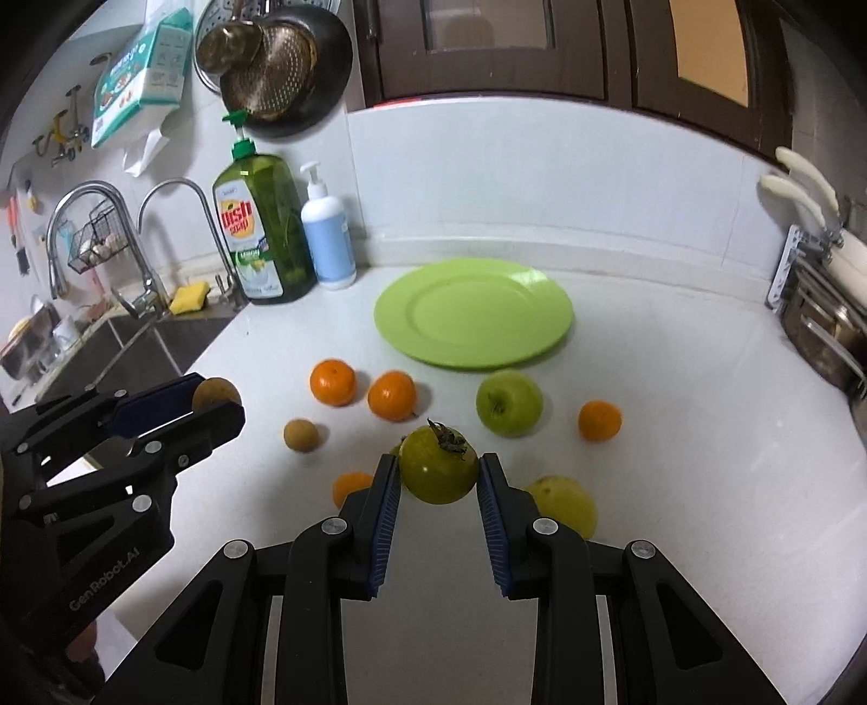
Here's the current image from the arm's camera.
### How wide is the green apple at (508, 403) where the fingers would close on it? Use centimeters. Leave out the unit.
4.9

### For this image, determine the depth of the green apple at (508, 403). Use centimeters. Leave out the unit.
22.8

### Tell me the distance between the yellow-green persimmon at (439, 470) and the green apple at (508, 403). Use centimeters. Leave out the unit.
13.0

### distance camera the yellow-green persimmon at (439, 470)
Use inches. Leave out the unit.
4.3

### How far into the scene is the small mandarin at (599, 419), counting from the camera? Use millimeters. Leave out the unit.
227

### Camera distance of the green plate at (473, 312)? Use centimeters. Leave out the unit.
37.4

